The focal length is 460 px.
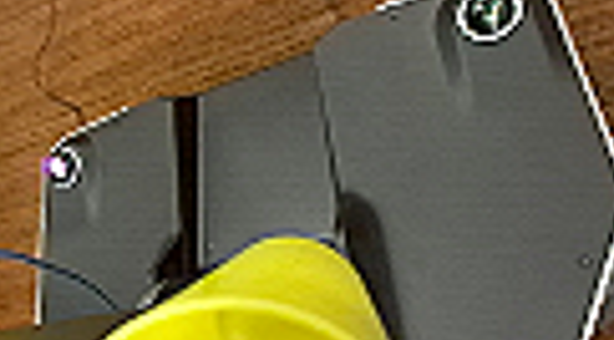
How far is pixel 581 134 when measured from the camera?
0.376m

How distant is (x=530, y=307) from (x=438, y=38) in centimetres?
25.9

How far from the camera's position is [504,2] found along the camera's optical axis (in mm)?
422

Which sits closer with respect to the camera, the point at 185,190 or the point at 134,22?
the point at 185,190

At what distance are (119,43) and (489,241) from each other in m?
0.800

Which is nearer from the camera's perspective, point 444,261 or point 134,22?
point 444,261

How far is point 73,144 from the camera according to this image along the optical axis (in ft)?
2.061

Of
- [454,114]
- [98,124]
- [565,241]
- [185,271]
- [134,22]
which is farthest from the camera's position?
[134,22]

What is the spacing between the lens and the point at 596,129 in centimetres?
37.2

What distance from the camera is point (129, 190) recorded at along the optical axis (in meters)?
0.572

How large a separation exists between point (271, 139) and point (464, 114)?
227 mm

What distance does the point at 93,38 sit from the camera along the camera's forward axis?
0.932m

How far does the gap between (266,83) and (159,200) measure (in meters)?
0.195

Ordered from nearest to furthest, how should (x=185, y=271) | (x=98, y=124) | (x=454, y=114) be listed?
1. (x=454, y=114)
2. (x=185, y=271)
3. (x=98, y=124)

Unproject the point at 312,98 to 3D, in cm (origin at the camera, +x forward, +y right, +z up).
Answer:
(54.1, 0.6, 8.4)

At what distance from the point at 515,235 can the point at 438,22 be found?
0.219 metres

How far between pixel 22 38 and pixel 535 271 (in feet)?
3.376

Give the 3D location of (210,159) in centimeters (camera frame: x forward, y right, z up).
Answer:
(57.9, -12.1, 1.3)

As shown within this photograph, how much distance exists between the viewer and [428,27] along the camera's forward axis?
457 mm

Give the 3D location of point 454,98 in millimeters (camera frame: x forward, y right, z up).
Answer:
(428, 137, 66)

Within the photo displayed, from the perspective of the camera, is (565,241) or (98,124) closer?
(565,241)

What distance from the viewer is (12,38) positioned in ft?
3.173

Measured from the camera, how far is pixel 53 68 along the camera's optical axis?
90.8cm
